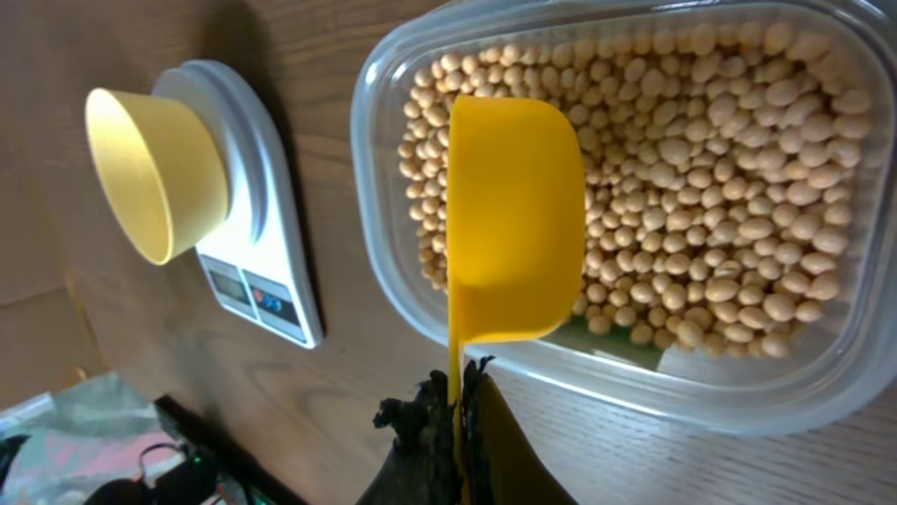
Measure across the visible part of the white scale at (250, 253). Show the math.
Physical size ≈ 21.7 cm
Opposite edges: (201, 61), (276, 332)
Size in pixels = √((276 − 201)² + (332 − 61)²) = 281 px
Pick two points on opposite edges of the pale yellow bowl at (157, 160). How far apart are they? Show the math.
Physical size ≈ 9.9 cm
Opposite edges: (121, 93), (196, 242)
Size in pixels = √((196 − 121)² + (242 − 93)²) = 167 px
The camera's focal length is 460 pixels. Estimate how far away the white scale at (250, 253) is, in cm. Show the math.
Depth = focal length × physical size ÷ size in pixels = 460 × 21.7 ÷ 281 = 35.5 cm
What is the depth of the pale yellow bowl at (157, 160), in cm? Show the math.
Depth = focal length × physical size ÷ size in pixels = 460 × 9.9 ÷ 167 = 27.3 cm
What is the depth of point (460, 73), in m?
0.155
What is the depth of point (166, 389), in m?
0.741
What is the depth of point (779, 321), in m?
0.122
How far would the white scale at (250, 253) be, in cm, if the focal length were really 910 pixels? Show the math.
Depth = focal length × physical size ÷ size in pixels = 910 × 21.7 ÷ 281 = 70.3 cm
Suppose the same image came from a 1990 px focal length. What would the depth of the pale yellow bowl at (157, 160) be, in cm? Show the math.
Depth = focal length × physical size ÷ size in pixels = 1990 × 9.9 ÷ 167 = 118.0 cm
